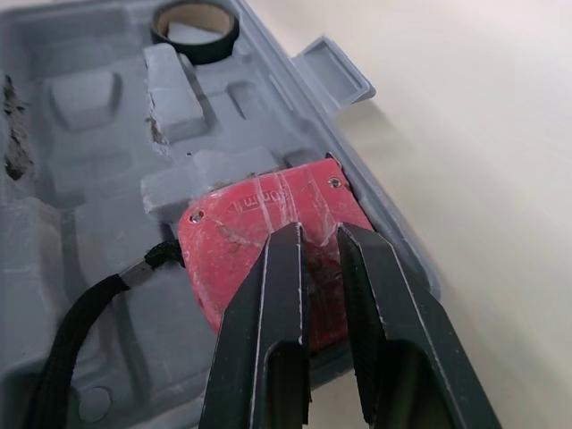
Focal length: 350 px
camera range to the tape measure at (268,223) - 10.3 cm.
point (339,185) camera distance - 11.4 cm.
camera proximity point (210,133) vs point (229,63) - Point (210,133).
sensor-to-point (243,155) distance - 13.1 cm.
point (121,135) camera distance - 14.9 cm.
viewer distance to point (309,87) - 14.2 cm.
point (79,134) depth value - 14.7 cm.
